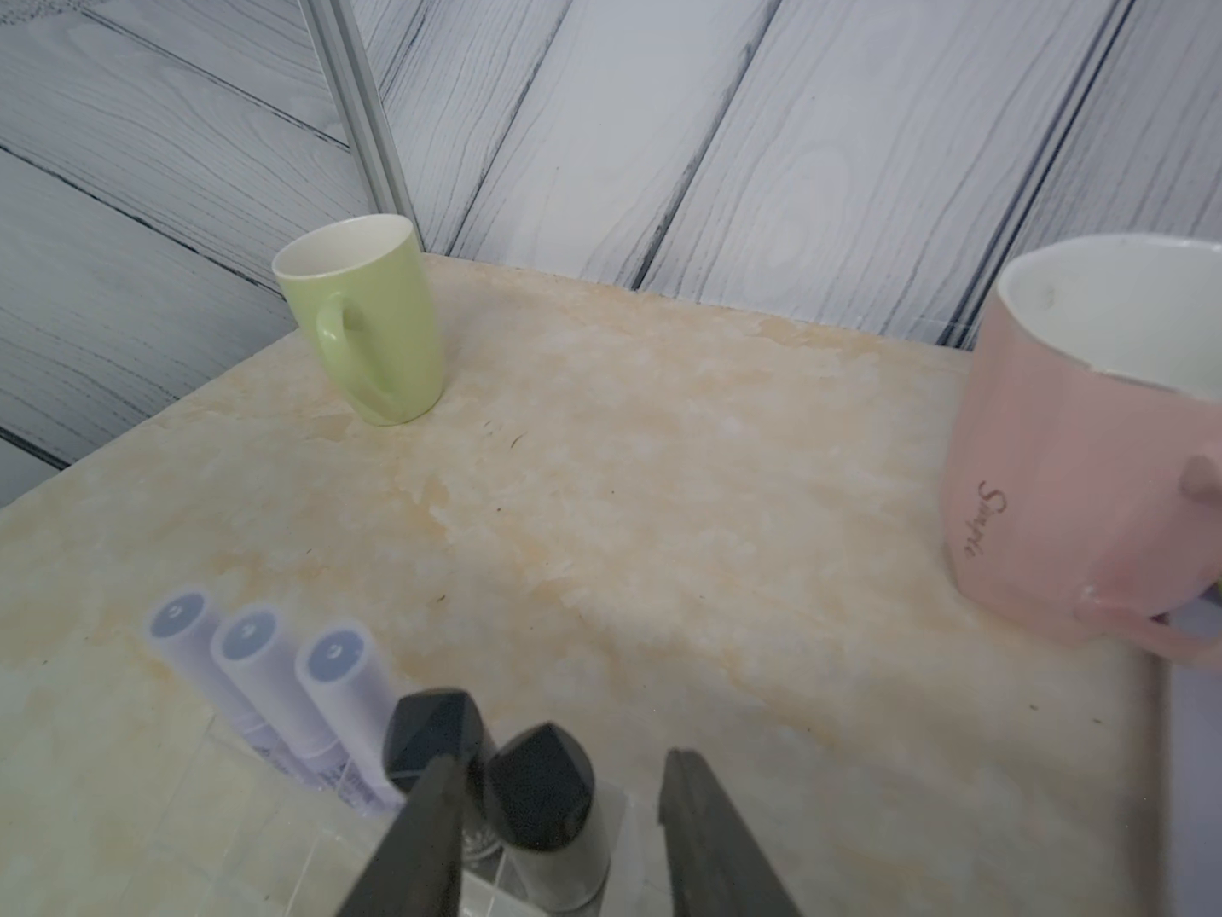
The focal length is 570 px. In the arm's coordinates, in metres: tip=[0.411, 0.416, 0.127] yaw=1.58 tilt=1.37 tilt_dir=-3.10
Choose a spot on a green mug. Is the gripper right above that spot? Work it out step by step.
Green mug: pixel (380, 328)
Going straight down, the gripper lands at: (571, 788)
Error right in the image: about -0.106 m
Error up in the image: about 0.234 m
Image right, in the arm's axes = (cos(yaw), sin(yaw)) = (cos(1.58), sin(1.58)) = (-0.009, 1.000)
Image up, in the arm's axes = (-sin(yaw), cos(yaw)) = (-1.000, -0.009)
Move = error right * image right + error up * image up = -0.106 * (-0.009, 1.000) + 0.234 * (-1.000, -0.009) = (-0.233, -0.108) m
New position = tip + move = (0.411, 0.416) + (-0.233, -0.108) = (0.178, 0.308) m
Distance to move = sqrt((-0.233)^2 + (-0.108)^2) = 0.257 m
Lined up (within 0.02 m)? 0.257 >= 0.02, so no
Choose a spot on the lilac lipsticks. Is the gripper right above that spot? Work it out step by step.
Lilac lipsticks: pixel (251, 672)
Going straight down, the gripper lands at: (571, 788)
Error right in the image: about -0.068 m
Error up in the image: about 0.024 m
Image right, in the arm's axes = (cos(yaw), sin(yaw)) = (cos(1.58), sin(1.58)) = (-0.009, 1.000)
Image up, in the arm's axes = (-sin(yaw), cos(yaw)) = (-1.000, -0.009)
Move = error right * image right + error up * image up = -0.068 * (-0.009, 1.000) + 0.024 * (-1.000, -0.009) = (-0.023, -0.068) m
New position = tip + move = (0.411, 0.416) + (-0.023, -0.068) = (0.388, 0.348) m
Distance to move = sqrt((-0.023)^2 + (-0.068)^2) = 0.072 m
Lined up (within 0.02 m)? 0.072 >= 0.02, so no
